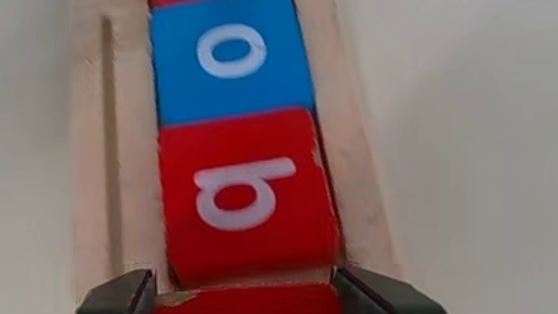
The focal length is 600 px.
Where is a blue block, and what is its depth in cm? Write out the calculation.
Pixel: (229, 53)
Endpoints: (154, 65), (303, 47)
Size in pixels = sqrt((303 - 154)^2 + (65 - 47)^2) = 150 px
Real size: about 3.1 cm
Depth = focal length * real size / size in pixels = 600 * 3.1 / 150 = 12.4 cm
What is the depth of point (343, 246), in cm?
11.0
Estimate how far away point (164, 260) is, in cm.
11.5
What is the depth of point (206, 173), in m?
0.110
